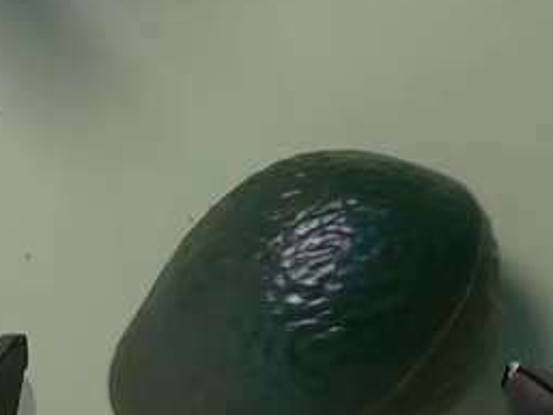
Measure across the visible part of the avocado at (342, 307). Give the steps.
Physical size ≈ 6.7 cm
Opposite edges: (140, 307), (498, 307)
Size in the image = 498 - 140 = 358 px
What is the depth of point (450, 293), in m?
0.131
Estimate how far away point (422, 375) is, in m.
0.137
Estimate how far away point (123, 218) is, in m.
0.221
